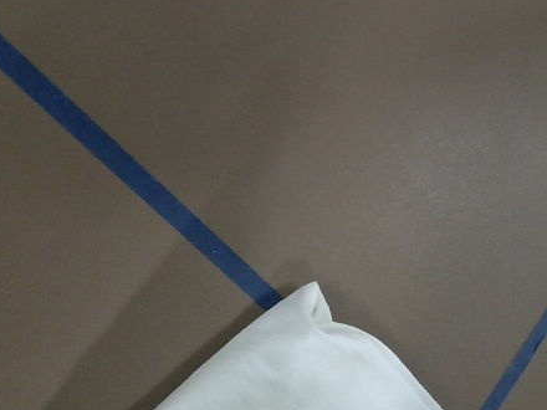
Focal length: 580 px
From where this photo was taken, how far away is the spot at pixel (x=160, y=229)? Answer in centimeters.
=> Around 24.5 cm.
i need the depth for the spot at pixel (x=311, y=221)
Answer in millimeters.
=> Around 266 mm.
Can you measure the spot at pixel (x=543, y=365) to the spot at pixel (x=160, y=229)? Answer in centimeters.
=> Around 21.8 cm.
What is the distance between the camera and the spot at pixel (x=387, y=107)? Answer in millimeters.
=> Around 282 mm.
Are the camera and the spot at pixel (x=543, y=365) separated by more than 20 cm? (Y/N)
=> Y.
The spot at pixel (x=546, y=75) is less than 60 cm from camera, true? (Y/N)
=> Y.
